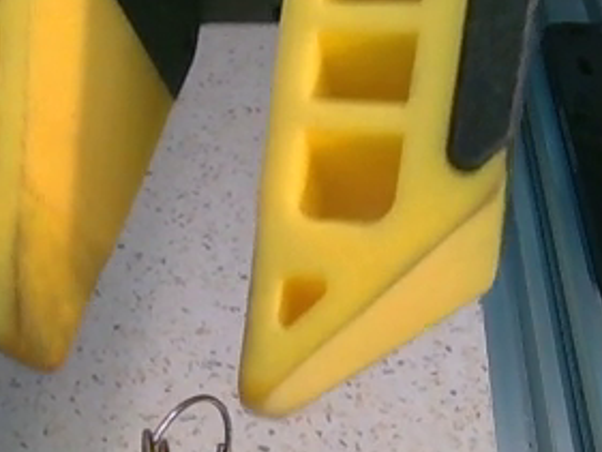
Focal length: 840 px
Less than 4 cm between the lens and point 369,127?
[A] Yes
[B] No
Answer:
[B] No
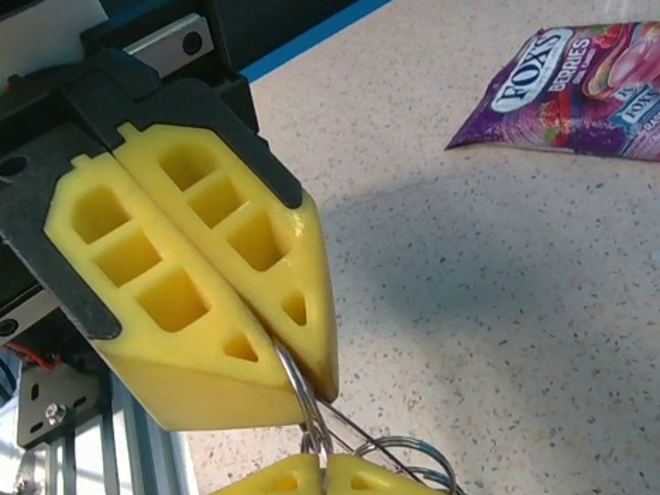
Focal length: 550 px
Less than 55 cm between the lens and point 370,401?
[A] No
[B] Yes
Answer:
[B] Yes
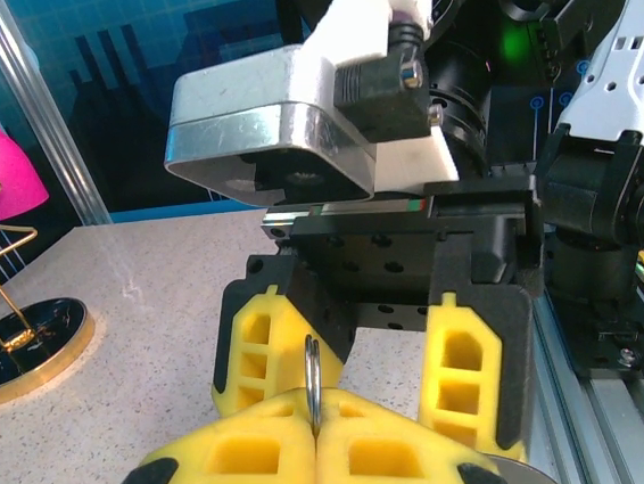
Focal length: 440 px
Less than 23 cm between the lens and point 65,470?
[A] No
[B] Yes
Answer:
[A] No
